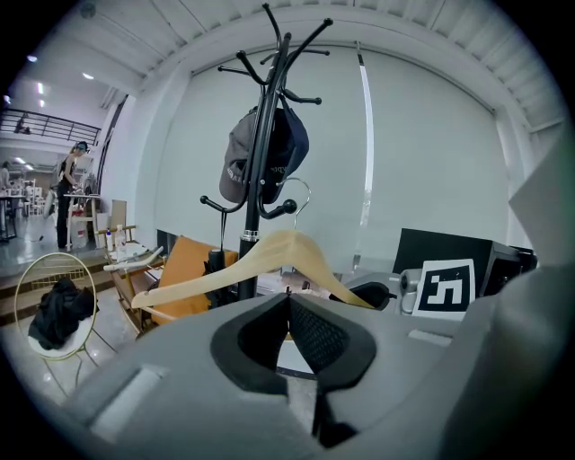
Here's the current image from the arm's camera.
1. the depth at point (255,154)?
279 millimetres
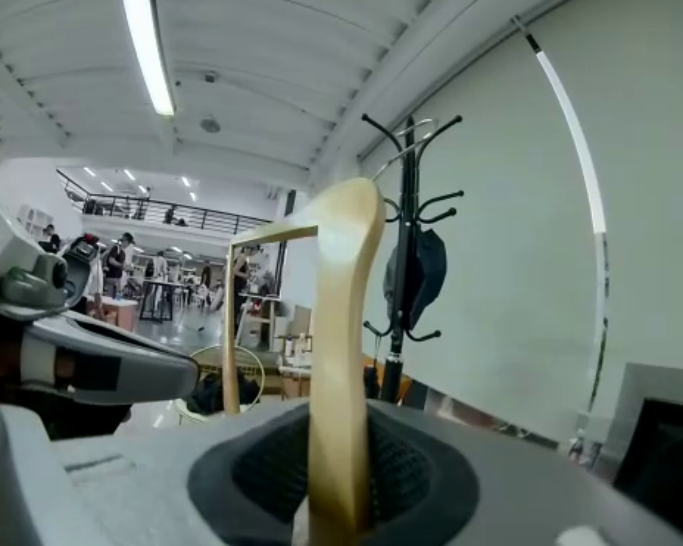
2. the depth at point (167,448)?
40 millimetres
